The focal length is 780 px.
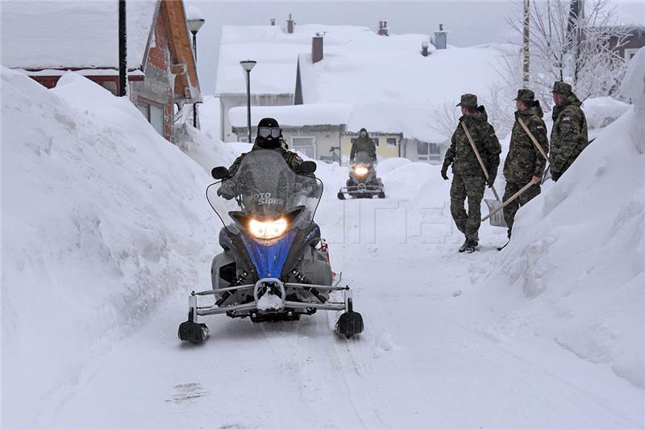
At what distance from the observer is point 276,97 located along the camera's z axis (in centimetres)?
5459

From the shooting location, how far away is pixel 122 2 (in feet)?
48.1

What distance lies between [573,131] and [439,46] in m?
59.2

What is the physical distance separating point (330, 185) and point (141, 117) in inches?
598

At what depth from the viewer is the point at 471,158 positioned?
11.9 metres

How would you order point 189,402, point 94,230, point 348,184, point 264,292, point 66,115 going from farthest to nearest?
1. point 348,184
2. point 66,115
3. point 94,230
4. point 264,292
5. point 189,402

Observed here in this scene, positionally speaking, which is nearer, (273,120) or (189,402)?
(189,402)

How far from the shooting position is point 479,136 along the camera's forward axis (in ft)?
39.2

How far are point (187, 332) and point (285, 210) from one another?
1.40 metres

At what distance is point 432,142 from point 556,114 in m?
42.3

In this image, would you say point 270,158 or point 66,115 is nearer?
point 270,158

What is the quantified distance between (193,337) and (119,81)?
10.6m

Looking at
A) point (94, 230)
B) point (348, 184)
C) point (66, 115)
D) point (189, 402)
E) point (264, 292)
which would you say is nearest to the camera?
point (189, 402)

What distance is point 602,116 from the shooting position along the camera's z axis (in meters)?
18.7

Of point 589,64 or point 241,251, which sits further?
point 589,64

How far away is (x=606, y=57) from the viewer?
26188 millimetres

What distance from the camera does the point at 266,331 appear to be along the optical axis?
711cm

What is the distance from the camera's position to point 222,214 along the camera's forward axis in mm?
7355

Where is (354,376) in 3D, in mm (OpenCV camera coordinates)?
(220, 1116, 5414)

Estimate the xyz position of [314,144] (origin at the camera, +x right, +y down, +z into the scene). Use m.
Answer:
(-0.49, -4.53, 50.50)

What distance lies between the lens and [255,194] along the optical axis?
23.2ft

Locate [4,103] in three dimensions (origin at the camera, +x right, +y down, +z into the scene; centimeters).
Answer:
(-356, -124, 875)

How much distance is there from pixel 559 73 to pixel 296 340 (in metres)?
22.5
